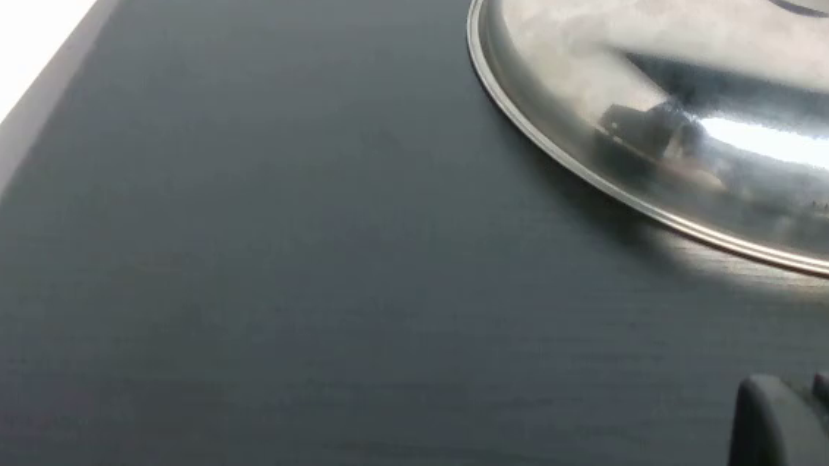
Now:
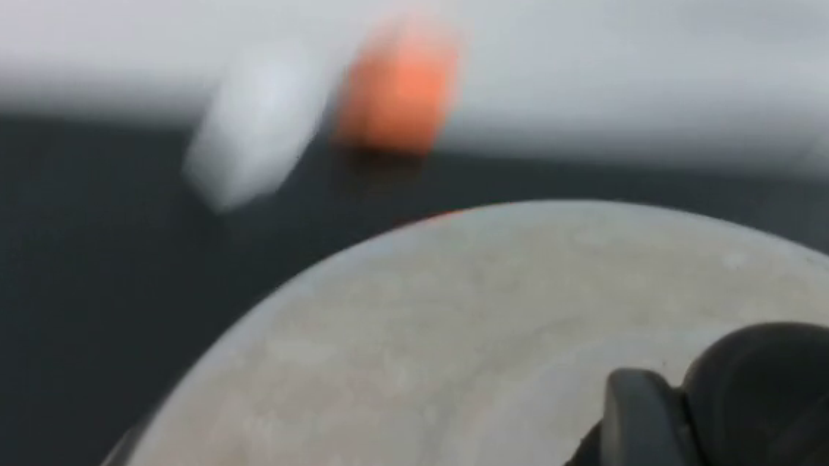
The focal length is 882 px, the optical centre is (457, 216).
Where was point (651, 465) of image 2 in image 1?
on the gripper
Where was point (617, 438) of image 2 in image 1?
on the gripper
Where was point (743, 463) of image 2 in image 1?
on the gripper
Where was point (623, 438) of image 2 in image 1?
on the gripper
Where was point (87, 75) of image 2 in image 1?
out of view
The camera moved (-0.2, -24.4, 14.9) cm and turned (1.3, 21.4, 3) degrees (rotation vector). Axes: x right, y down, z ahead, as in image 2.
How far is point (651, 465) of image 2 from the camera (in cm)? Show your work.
In image 1: it moves with the camera, so can't triangulate
Depth ≈ 8.7 cm
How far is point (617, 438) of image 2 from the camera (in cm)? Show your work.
In image 1: it moves with the camera, so can't triangulate
Depth ≈ 9.4 cm
